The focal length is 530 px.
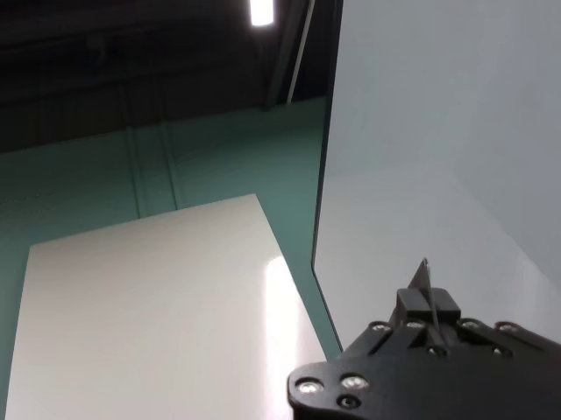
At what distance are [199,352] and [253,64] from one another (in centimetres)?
135.2

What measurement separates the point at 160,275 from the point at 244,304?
0.953 feet

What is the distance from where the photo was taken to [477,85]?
1.100 ft

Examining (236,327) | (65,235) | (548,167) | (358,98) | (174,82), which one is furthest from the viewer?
(174,82)

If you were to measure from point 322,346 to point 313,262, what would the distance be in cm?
55.3

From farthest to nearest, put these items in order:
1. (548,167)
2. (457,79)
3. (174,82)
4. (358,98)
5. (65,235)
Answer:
1. (174,82)
2. (65,235)
3. (358,98)
4. (457,79)
5. (548,167)

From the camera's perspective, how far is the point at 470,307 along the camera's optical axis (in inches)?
16.47

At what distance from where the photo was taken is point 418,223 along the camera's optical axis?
0.48 metres

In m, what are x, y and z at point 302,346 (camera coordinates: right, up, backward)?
(0.039, -0.348, -1.434)

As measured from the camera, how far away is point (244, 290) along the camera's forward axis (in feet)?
5.15

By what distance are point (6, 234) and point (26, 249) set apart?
11.7 cm

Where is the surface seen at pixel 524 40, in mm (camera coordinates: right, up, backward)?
(124, 93, -282)

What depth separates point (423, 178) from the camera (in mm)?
443

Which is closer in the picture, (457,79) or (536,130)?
(536,130)

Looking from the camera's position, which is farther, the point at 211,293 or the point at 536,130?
the point at 211,293

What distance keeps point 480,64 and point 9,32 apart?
2.16 metres

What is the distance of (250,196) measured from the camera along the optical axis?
6.135 ft

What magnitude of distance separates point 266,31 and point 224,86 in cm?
29.9

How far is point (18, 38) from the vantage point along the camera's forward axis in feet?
6.77

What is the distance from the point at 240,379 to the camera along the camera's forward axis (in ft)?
4.50

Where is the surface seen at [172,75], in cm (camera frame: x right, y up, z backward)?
(-49.3, 60.3, -226.4)

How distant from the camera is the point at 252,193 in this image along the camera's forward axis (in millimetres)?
1938

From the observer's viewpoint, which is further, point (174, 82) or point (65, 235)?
point (174, 82)
